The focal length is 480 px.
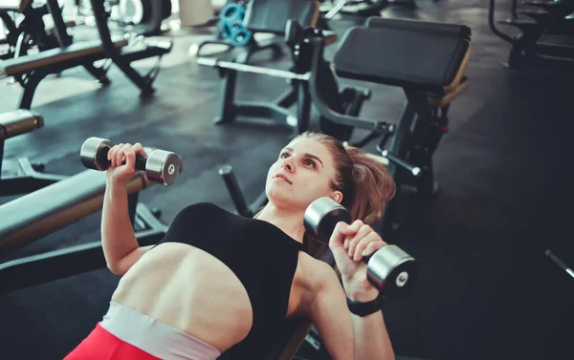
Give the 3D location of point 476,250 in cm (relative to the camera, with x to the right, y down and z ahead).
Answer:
(82, 30, 207)

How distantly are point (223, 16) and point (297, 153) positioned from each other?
11.3ft

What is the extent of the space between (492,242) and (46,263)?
1.79 metres

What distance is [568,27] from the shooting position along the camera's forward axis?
399 cm

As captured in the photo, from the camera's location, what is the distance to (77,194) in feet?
5.03

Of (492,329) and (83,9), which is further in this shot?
(83,9)

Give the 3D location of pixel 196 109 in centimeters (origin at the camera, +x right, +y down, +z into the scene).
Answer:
(-71, -56, 379)

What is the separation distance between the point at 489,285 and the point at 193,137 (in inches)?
83.1

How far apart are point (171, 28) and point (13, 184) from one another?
14.7 feet

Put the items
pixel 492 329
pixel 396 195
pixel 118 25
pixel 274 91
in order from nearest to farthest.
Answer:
1. pixel 492 329
2. pixel 396 195
3. pixel 274 91
4. pixel 118 25

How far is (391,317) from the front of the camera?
5.57ft

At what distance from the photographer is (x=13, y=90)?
12.9 feet

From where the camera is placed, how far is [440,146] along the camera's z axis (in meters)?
3.14

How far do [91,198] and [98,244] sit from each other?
24 centimetres

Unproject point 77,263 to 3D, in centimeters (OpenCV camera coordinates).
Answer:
(-73, 29, 167)

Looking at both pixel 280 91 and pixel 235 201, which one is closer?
pixel 235 201

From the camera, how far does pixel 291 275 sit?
38.9 inches

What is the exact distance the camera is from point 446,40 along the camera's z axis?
177 cm

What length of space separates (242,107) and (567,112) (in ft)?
8.14

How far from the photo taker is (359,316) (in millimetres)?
775

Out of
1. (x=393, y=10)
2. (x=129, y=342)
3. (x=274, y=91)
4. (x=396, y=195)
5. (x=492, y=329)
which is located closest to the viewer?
(x=129, y=342)

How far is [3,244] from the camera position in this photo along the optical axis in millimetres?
1337

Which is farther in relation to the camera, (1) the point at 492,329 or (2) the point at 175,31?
(2) the point at 175,31
